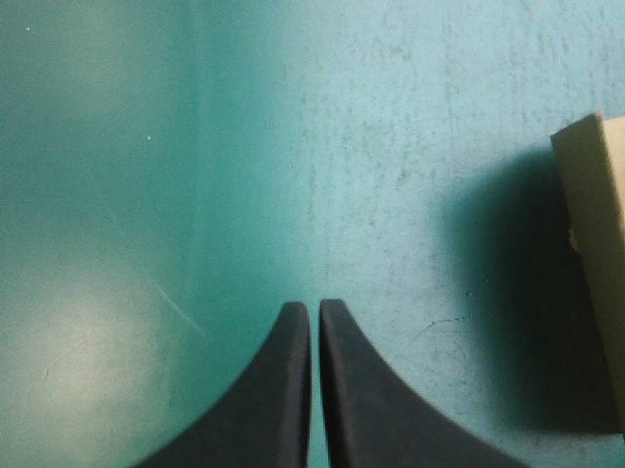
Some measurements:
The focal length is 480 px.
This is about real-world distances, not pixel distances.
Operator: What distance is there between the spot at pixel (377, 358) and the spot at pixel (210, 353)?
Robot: 19.7 centimetres
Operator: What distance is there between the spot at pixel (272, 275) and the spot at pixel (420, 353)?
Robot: 9.5 centimetres
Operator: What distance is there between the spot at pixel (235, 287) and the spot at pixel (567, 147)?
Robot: 19.3 centimetres
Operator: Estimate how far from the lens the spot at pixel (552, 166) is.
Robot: 29.5 centimetres
